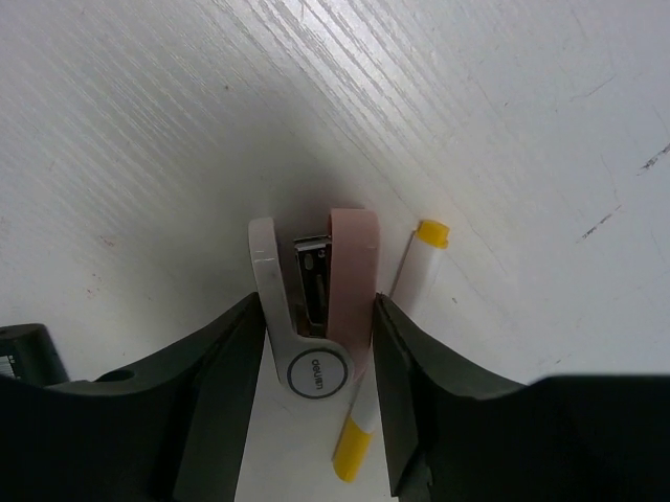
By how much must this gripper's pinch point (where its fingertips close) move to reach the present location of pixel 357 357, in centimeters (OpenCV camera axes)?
(1.4, 1.9, -0.5)

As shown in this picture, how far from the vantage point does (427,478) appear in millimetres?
71

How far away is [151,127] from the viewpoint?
0.430 ft

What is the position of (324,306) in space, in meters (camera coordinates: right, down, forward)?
(-0.004, 0.017, 0.144)

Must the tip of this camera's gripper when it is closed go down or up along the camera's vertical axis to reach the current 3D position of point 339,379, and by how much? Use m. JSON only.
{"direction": "down", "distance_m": 0.026}

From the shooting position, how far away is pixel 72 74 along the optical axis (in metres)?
0.12

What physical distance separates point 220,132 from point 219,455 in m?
0.10

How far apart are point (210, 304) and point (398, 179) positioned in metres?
0.08

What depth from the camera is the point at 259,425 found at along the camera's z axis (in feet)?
0.59

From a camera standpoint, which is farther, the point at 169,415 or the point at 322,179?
the point at 322,179

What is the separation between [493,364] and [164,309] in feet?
0.46

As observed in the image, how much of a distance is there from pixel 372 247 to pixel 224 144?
0.195 ft

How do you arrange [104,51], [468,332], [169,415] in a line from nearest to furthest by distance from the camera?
[169,415]
[104,51]
[468,332]

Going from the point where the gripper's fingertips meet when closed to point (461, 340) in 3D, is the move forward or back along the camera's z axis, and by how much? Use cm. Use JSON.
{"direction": "forward", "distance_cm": 2.4}

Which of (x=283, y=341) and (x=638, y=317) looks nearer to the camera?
(x=283, y=341)

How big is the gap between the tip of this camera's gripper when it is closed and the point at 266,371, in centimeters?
4.3

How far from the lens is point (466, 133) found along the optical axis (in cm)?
14.2

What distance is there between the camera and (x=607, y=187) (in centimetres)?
15.5

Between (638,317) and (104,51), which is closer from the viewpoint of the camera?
(104,51)

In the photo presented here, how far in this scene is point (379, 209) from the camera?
0.488ft

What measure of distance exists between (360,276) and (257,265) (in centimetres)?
3.4

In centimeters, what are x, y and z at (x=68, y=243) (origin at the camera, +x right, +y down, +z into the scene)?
(-9.3, -0.5, 14.2)

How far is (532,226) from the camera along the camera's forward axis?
0.16m

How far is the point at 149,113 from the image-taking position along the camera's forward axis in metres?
0.13

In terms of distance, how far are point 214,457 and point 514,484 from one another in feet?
0.23

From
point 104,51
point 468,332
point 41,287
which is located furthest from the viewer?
point 468,332

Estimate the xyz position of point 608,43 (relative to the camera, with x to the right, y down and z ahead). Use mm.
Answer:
(92, -72, 136)
